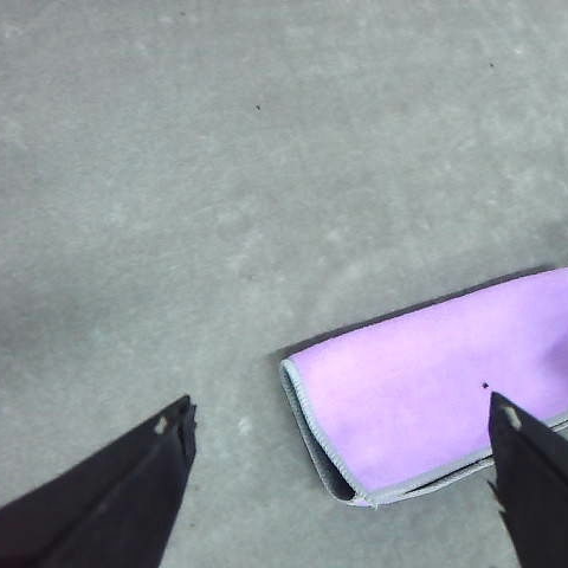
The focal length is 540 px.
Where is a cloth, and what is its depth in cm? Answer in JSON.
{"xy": [451, 379], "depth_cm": 36.7}
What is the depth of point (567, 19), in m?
0.552
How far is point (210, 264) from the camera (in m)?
0.357
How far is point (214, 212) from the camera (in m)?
0.369
